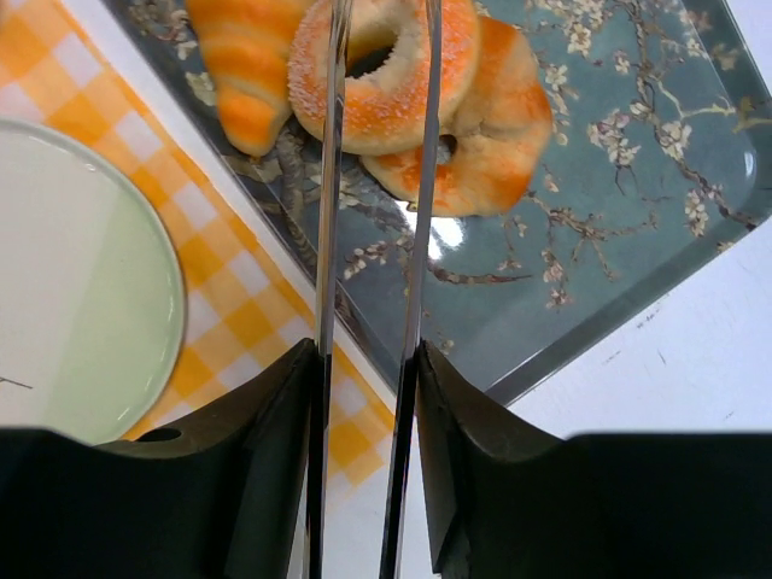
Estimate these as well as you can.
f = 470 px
**In photo terms, if a rope tied to the blue floral tray at x=627, y=156 is pulled leftwards, does the blue floral tray at x=627, y=156 move away from the centre or toward the centre?**
Toward the centre

**Which way should the gripper move sideways to back away from the darker round bread at x=493, y=145, left or right, from the camera's view?**
Left

